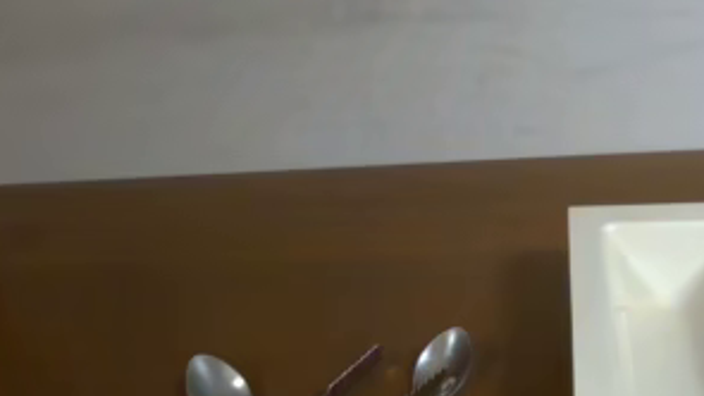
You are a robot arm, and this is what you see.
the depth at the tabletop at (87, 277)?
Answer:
Approximately 54.9cm
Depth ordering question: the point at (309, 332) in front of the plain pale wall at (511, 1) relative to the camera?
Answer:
Yes
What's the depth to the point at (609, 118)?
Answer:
Approximately 58.0cm
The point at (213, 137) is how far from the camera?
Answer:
Approximately 66.9cm
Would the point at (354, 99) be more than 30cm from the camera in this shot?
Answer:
Yes
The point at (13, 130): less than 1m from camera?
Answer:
Yes
